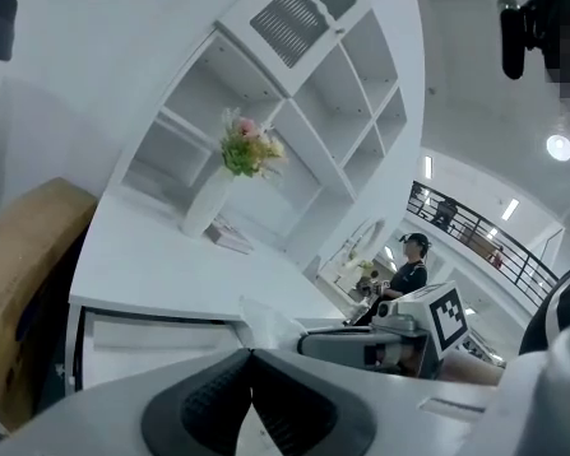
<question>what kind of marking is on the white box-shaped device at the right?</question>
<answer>black and white square fiducial tag</answer>
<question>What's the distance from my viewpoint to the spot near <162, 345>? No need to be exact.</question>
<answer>13 inches.</answer>
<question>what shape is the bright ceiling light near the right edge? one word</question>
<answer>round</answer>
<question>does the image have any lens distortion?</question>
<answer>yes, strong fisheye distortion</answer>
